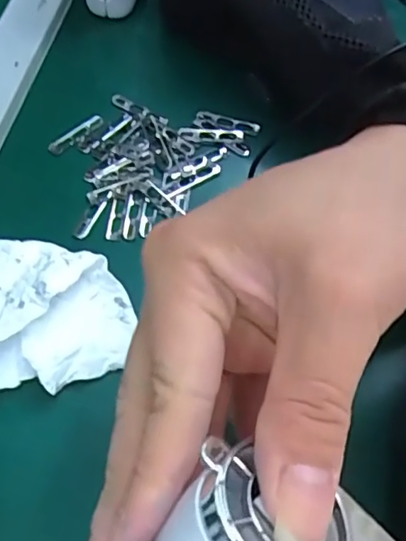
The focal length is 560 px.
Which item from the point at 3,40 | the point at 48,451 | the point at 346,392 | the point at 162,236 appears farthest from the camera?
the point at 3,40

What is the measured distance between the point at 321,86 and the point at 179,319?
8.78 inches

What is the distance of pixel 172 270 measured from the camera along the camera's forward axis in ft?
0.505

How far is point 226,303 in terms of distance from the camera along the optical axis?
0.157 meters

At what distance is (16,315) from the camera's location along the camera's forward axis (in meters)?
0.284

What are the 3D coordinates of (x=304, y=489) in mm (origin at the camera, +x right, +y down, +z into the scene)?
(22, 48, 129)

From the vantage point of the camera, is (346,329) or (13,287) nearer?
(346,329)

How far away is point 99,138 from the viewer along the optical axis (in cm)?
36.9

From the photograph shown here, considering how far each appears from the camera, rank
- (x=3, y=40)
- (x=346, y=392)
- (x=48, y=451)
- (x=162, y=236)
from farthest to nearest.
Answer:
(x=3, y=40) > (x=48, y=451) > (x=162, y=236) > (x=346, y=392)

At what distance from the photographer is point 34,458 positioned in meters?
0.300

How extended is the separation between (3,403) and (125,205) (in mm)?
136

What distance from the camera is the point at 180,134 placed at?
370 millimetres

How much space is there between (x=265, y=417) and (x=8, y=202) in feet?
0.860

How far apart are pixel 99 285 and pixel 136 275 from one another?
23mm

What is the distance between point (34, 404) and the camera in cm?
30.6

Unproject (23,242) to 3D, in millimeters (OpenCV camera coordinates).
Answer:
(-103, -16, 317)

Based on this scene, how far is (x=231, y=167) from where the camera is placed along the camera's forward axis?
0.366 meters

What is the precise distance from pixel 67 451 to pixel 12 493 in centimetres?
3.4

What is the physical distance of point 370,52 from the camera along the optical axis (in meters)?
0.321

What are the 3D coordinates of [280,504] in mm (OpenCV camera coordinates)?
(17, 51, 127)

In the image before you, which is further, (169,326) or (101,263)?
(101,263)

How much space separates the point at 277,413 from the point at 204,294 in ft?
0.120

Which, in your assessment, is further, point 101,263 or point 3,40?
point 3,40
